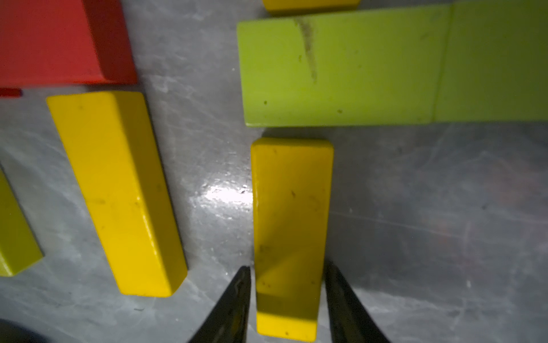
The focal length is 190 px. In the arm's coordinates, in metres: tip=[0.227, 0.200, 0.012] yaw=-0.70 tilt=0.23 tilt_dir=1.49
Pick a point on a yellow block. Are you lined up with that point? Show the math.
Yellow block: pixel (292, 222)
Spot straight below the gripper: (282, 276)
Offset right in the image ≈ 0.004 m
Offset up in the image ≈ 0.035 m
Image right, in the arm's axes = (cos(yaw), sin(yaw)) = (cos(-0.70), sin(-0.70)) = (0.765, -0.644)
Image up, in the arm's axes = (-sin(yaw), cos(yaw)) = (0.644, 0.765)
Move = offset right · image right + offset up · image up = 0.004 · (0.765, -0.644) + 0.035 · (0.644, 0.765) = (0.026, 0.024) m
New position = tip + move = (0.227, 0.200) + (0.026, 0.024) = (0.253, 0.224) m
Length of the move = √(0.026² + 0.024²) = 0.035 m
Lined up (within 0.02 m)? 0.035 ≥ 0.02, so no
